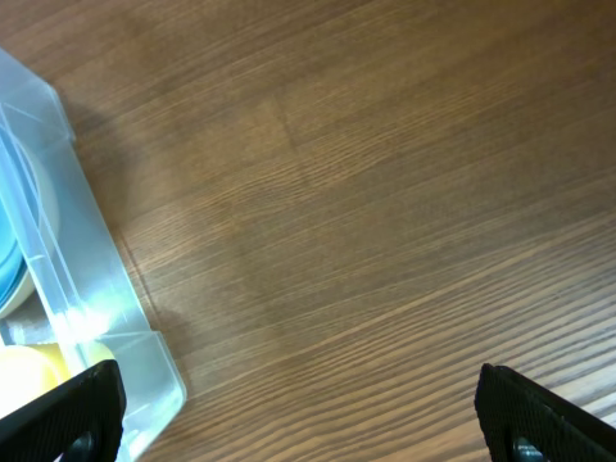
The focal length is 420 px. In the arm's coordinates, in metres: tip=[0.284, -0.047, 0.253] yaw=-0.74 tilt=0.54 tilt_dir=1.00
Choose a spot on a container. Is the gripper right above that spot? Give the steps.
Container: at (81, 309)
Where the gripper would land: (341, 302)
Error right in the image ~ -0.166 m
Error up in the image ~ -0.002 m
Image right, in the arm's axes = (cos(yaw), sin(yaw)) = (cos(-0.74), sin(-0.74)) = (0.738, -0.674)
Image up, in the arm's axes = (-sin(yaw), cos(yaw)) = (0.674, 0.738)
Move = error right * image right + error up * image up = -0.166 * (0.738, -0.674) + (-0.002) * (0.674, 0.738) = (-0.124, 0.110) m
Target = tip + move = (0.284, -0.047) + (-0.124, 0.110) = (0.160, 0.063) m
Distance to move = sqrt((-0.124)**2 + 0.110**2) = 0.166 m
Lined up (within 0.02 m)? 0.166 >= 0.02, so no
